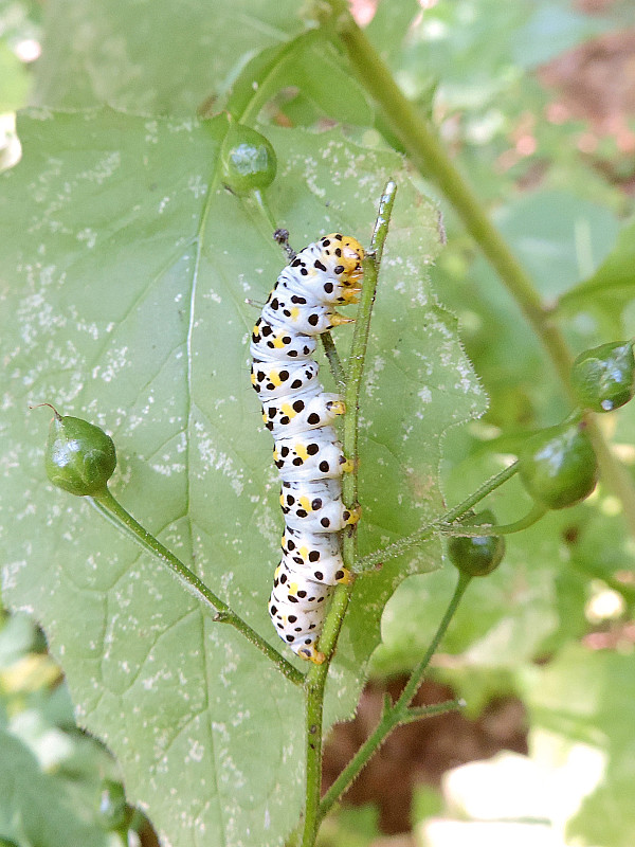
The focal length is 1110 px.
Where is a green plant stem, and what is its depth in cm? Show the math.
Position in the image: (395, 709)
Endpoints: (321, 820), (469, 576)
Span in the image = sqrt((469 - 321)^2 + (820 - 576)^2) = 285 px
Actual span ≈ 2.6 cm
Depth = focal length * actual span / span in the image = 1110 * 2.6 / 285 = 10.1 cm
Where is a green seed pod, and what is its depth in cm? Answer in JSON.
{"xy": [78, 456], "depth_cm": 10.0}
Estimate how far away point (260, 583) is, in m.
0.11
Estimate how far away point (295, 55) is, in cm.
13.0
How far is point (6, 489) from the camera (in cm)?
11.6
